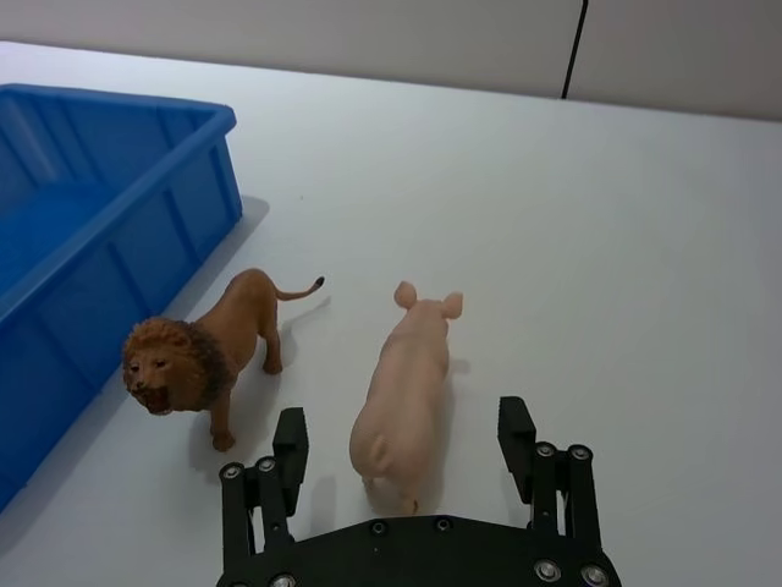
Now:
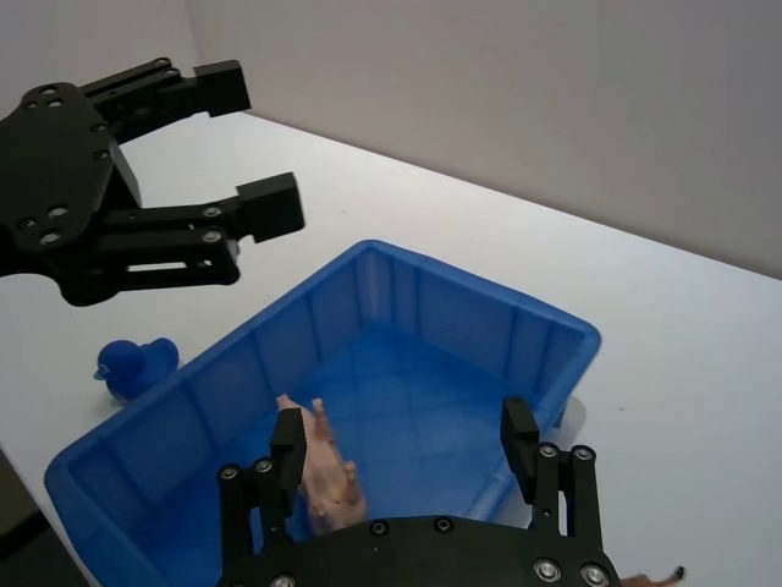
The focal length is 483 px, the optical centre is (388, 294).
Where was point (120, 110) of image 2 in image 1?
out of view
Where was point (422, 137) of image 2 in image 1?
[110, 19]
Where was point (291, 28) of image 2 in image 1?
out of view
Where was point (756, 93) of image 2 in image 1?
out of view
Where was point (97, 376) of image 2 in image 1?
out of view
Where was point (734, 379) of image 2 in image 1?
[398, 157]
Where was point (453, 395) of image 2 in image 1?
hidden
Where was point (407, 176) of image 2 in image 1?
[104, 64]
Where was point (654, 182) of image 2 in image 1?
[327, 17]
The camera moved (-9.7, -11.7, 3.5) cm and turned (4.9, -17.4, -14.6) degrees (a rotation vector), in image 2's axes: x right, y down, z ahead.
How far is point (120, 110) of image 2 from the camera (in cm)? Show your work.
Match in image 1: out of view, so can't triangulate
Depth: about 18.3 cm
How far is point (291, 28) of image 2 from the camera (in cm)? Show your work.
Match in image 1: out of view, so can't triangulate
Depth: about 62.4 cm
